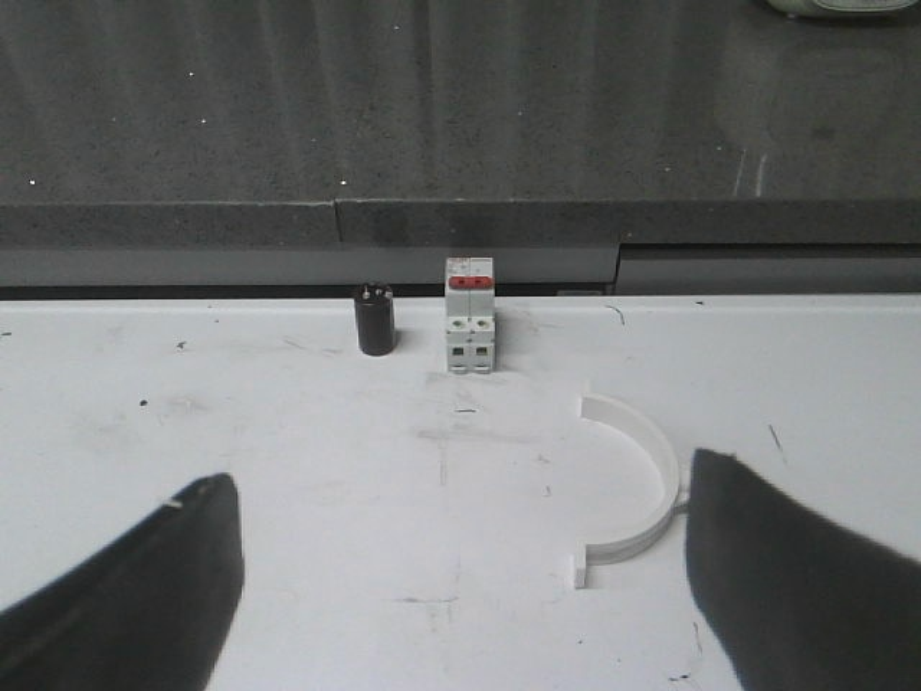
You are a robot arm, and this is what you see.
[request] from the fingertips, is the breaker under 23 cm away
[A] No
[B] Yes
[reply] A
